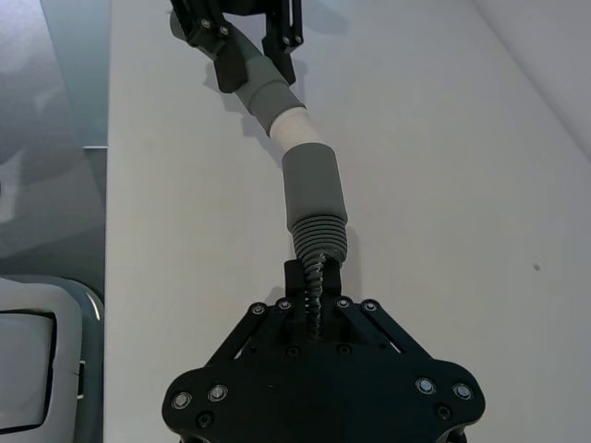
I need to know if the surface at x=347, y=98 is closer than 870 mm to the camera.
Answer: Yes
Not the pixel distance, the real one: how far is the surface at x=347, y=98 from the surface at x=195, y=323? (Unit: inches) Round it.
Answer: 10 in
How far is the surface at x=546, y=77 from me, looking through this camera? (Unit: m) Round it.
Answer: 0.41 m
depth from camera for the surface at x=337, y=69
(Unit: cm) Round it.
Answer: 37 cm
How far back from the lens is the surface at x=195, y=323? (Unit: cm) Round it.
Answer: 23 cm
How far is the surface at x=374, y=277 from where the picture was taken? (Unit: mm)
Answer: 264 mm
